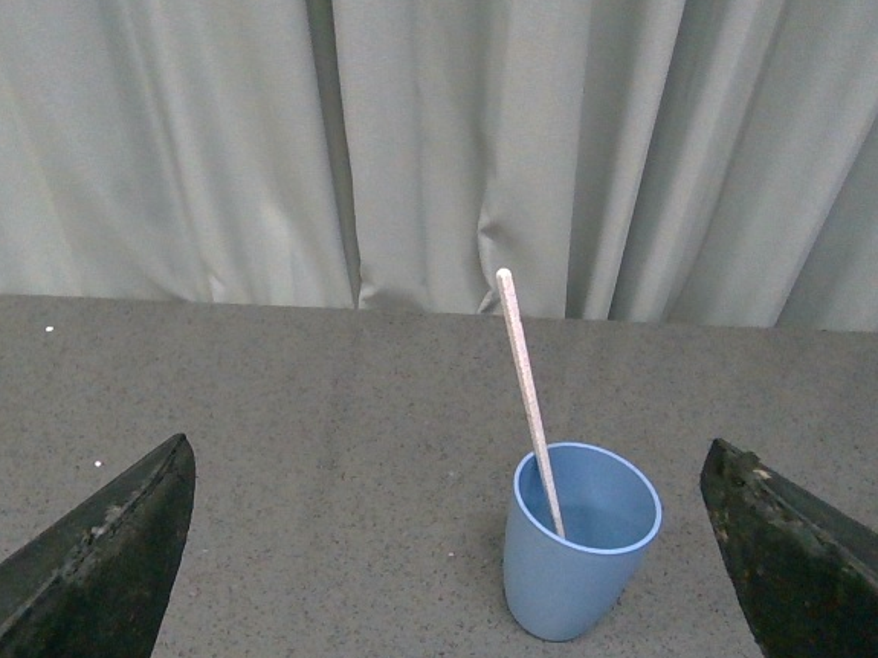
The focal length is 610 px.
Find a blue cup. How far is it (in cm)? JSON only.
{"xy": [570, 573], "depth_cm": 31.9}
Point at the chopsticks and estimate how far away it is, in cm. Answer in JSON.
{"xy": [527, 393], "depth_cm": 31.5}
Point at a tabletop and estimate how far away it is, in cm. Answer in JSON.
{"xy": [281, 399], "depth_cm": 55.5}
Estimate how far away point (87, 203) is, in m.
0.598
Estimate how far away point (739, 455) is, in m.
0.090
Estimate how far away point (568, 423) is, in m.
0.552
